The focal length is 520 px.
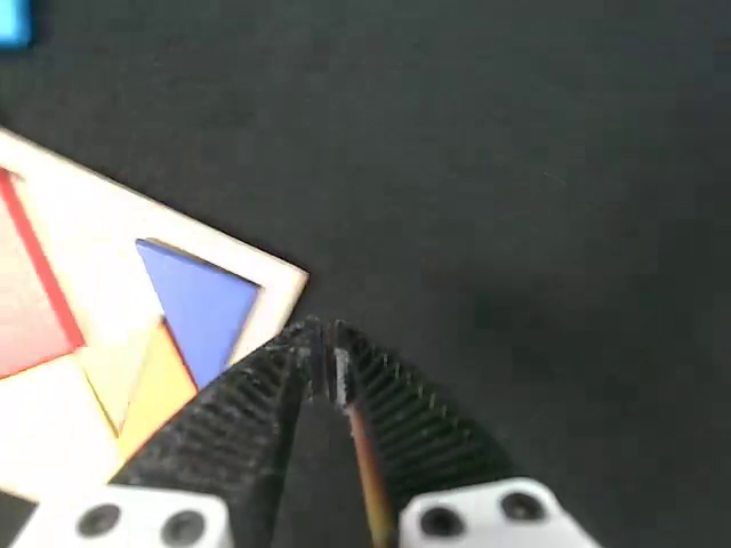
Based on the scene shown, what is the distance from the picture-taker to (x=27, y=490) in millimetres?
197

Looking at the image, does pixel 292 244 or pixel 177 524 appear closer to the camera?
pixel 177 524

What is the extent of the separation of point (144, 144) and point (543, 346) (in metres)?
0.172

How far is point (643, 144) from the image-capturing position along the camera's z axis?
0.668ft

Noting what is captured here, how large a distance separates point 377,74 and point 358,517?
0.174 metres

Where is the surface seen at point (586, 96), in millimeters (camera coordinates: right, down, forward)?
(87, -65, 200)

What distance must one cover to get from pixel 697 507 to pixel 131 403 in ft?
0.785

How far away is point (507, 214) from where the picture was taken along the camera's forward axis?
0.665 feet

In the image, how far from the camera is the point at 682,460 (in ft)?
0.722

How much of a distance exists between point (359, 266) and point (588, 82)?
0.112 meters

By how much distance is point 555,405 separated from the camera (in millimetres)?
212

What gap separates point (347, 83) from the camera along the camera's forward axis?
0.192 meters

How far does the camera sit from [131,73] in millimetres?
185

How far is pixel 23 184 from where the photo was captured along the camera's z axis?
0.610ft

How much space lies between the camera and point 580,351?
0.211 meters

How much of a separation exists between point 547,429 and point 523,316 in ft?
0.158

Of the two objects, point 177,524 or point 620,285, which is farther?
point 620,285

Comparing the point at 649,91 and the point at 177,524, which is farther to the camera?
the point at 649,91

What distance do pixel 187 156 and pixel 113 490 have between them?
0.453 feet

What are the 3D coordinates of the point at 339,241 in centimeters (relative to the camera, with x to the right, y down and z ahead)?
(-0.7, -0.9, 19.9)

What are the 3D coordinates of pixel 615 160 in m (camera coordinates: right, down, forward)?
(0.100, -0.041, 0.204)
